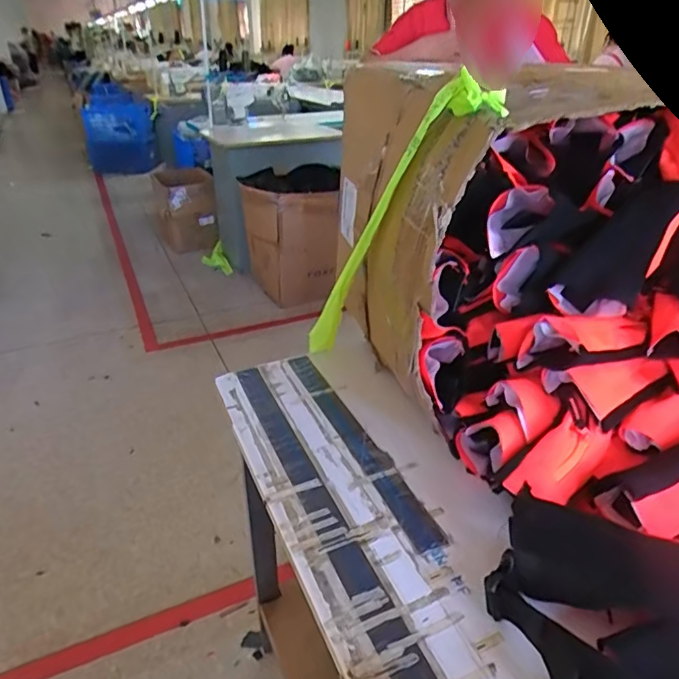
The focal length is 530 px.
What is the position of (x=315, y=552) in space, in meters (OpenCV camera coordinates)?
(-0.027, 0.238, 0.594)

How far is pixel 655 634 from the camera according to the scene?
46.0cm

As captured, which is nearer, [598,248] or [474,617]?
[474,617]

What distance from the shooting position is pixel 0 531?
4.841 ft

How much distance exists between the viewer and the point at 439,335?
65.8 centimetres

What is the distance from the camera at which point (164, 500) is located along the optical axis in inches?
64.83

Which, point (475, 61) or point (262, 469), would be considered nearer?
point (262, 469)

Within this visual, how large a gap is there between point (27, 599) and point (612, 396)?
1.470m

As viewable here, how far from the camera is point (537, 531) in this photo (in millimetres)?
537

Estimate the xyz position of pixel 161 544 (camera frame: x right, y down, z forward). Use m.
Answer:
(-0.495, 0.570, 1.482)

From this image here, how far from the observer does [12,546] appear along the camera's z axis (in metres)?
1.401

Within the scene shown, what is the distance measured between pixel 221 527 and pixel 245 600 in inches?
9.91

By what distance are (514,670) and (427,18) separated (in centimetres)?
154.5

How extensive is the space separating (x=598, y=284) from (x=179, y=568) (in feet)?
4.187

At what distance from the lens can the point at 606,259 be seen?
2.060ft

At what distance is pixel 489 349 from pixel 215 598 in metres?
1.032

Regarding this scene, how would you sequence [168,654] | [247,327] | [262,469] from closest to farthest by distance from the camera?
[262,469] < [168,654] < [247,327]

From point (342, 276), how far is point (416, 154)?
0.739ft

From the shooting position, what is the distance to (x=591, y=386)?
0.600 meters

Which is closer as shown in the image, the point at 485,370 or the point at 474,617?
the point at 474,617

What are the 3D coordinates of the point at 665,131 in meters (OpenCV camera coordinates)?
(0.478, -0.304, 0.781)

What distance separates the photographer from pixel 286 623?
1114 mm

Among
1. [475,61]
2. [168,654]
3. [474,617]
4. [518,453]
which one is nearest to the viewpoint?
[474,617]
